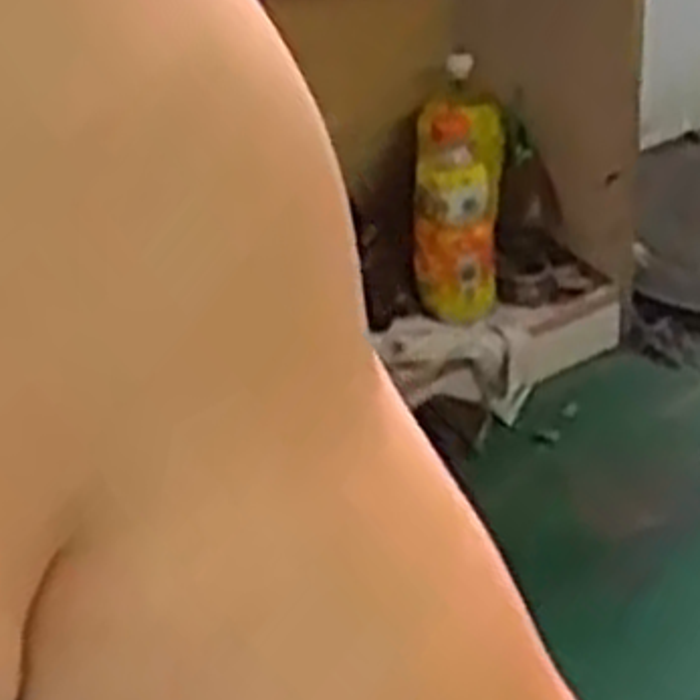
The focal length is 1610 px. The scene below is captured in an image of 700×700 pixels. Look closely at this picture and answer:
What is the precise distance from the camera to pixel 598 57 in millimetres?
1667

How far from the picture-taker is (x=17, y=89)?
23.2cm

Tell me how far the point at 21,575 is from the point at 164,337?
0.047 metres

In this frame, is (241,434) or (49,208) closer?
(49,208)

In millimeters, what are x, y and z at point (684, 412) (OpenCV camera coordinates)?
(361, 67, 1715)

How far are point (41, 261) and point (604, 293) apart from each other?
63.47 inches

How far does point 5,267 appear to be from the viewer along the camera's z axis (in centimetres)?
24.1

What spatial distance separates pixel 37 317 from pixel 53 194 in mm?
20

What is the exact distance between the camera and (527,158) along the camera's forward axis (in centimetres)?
186.9

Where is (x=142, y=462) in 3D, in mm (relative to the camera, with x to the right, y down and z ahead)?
(-33, 18, 263)

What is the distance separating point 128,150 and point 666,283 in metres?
1.863

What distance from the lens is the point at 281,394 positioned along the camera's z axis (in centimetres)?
27.2

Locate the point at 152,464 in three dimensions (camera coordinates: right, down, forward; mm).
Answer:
(-32, 19, 263)

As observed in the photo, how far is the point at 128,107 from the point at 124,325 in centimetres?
3.4

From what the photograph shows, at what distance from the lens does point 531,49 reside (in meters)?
1.743

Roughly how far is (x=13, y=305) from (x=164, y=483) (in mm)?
40

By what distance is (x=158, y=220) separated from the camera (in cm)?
24.8

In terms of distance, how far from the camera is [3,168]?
0.234m

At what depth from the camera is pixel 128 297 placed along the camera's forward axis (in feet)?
0.821
